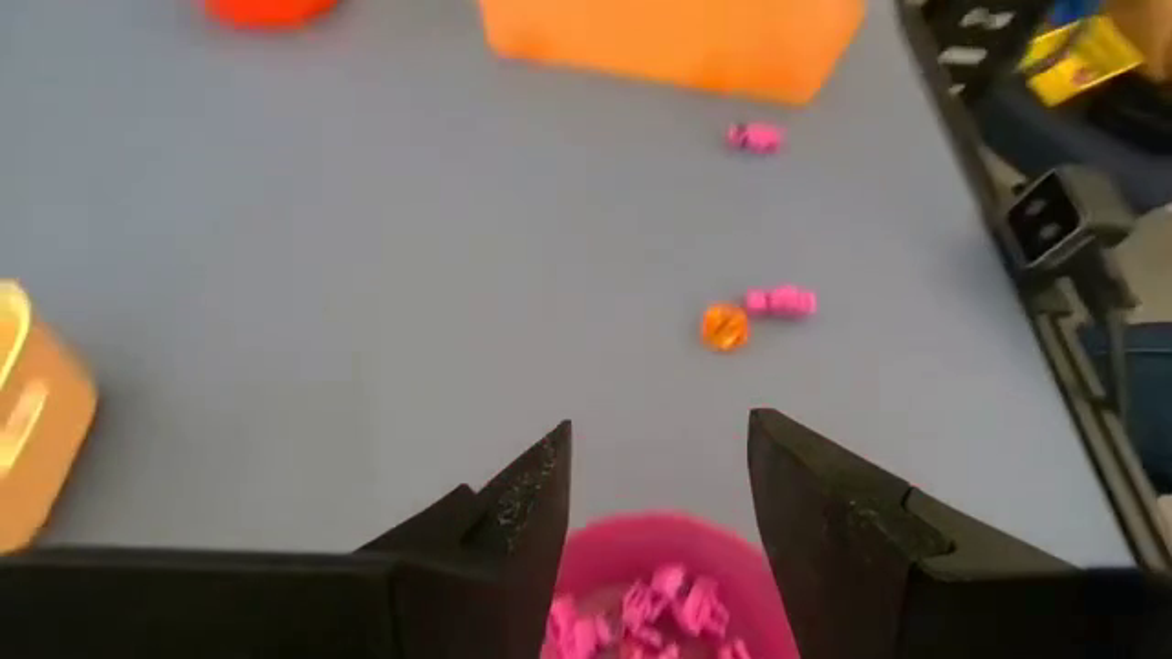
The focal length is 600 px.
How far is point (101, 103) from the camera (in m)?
0.365
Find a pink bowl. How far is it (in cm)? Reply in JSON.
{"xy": [663, 548], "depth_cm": 21.6}
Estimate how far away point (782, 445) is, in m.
0.087
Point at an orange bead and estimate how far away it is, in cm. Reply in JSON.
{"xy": [722, 328], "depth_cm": 29.9}
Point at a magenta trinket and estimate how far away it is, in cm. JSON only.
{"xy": [781, 301], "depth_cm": 30.3}
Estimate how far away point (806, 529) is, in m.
0.080
